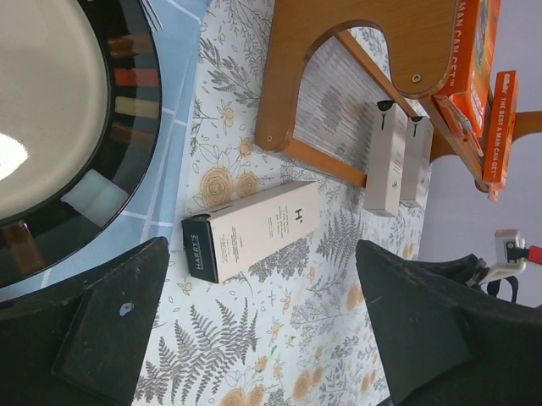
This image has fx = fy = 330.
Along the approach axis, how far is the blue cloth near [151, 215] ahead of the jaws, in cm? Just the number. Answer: 7.0
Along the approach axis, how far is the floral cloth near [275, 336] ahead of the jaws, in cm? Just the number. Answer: 5.5
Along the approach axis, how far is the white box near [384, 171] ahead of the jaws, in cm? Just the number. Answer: 26.6
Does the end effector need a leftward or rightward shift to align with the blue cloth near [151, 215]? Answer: left
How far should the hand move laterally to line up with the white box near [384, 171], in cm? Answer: 17.4 to the right
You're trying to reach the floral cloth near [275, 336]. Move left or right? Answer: right
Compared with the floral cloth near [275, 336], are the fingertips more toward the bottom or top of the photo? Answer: top
